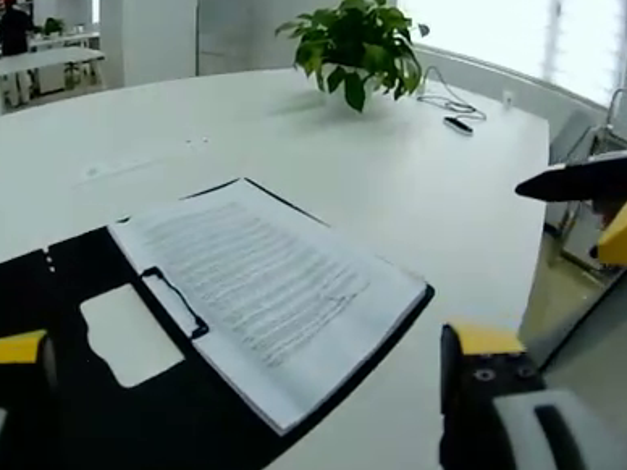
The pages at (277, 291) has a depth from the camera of 31 centimeters.
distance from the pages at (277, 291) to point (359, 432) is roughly 15 centimeters
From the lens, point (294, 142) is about 65 centimeters away.
